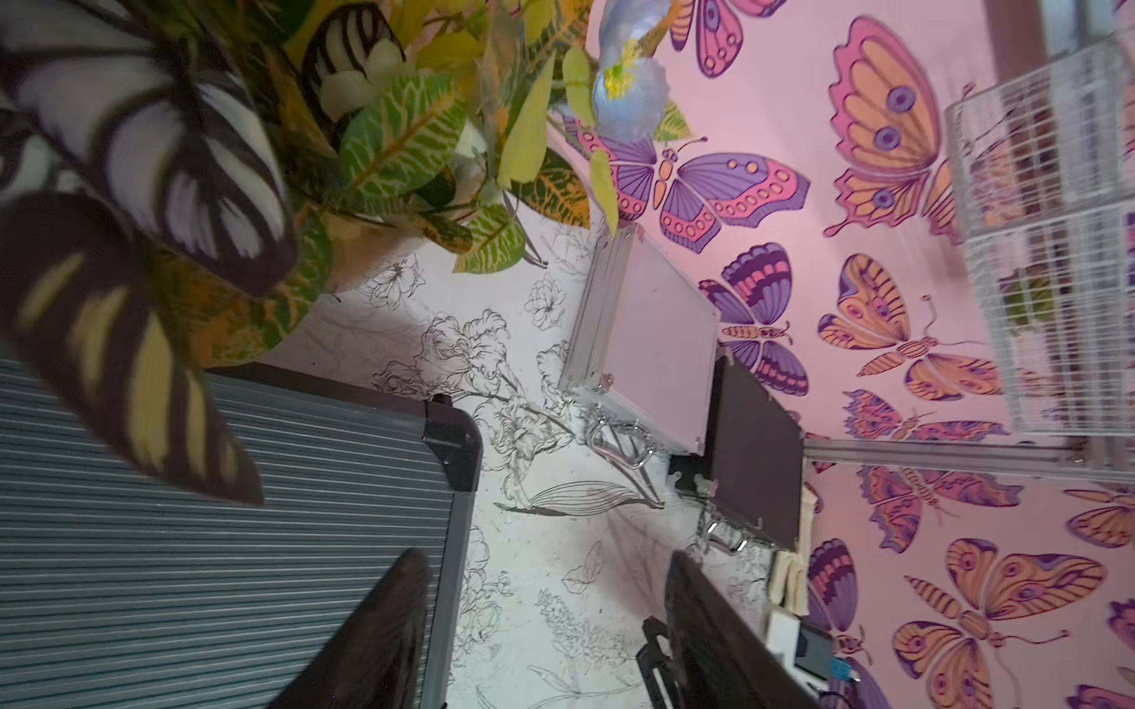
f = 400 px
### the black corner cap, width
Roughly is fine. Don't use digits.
One inch.

